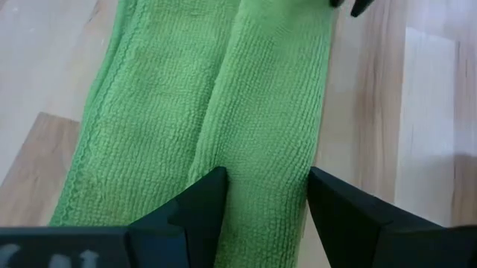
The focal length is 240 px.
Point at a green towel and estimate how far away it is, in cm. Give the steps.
Location: (204, 101)
Opposite edges: (87, 101), (316, 141)
Apparent span = sqrt((316 - 87)^2 + (141 - 101)^2) = 232 px
Actual span ≈ 10.2 cm
Distance from the camera = focal length * actual span / apparent span = 240 * 10.2 / 232 = 10.6 cm
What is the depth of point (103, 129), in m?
0.103
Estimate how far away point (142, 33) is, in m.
0.117
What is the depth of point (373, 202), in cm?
7.0
